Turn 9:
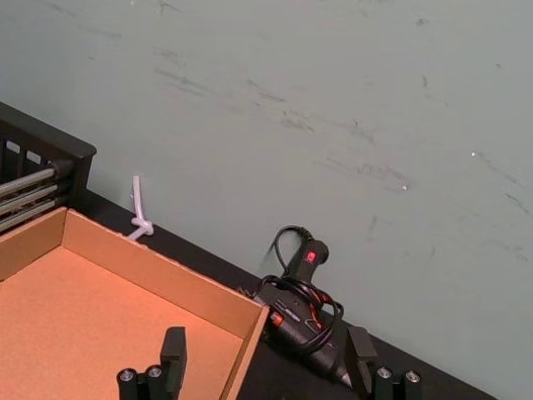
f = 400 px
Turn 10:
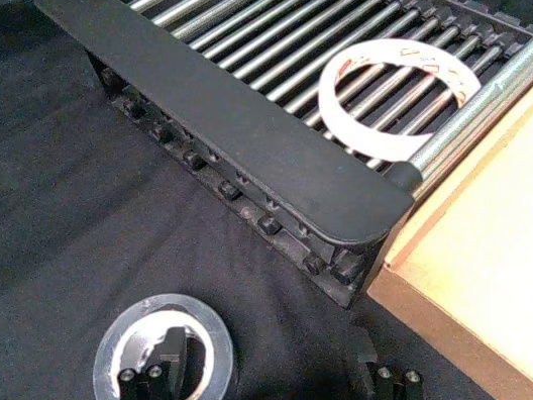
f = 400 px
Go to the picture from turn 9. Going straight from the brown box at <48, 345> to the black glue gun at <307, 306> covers twenty centimetres.
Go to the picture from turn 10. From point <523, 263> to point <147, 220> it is twenty centimetres.
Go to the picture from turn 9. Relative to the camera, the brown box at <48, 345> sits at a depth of twenty-six centimetres.
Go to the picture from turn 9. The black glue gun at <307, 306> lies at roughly thirty-five centimetres from the camera.
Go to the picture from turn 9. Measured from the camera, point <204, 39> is thirty-eight centimetres away.
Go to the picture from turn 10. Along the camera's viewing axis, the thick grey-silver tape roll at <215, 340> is sixteen centimetres out.
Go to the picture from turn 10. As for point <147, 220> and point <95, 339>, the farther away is point <147, 220>.
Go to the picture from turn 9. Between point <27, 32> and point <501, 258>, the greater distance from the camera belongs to point <27, 32>.
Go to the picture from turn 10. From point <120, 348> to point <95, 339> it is three centimetres.
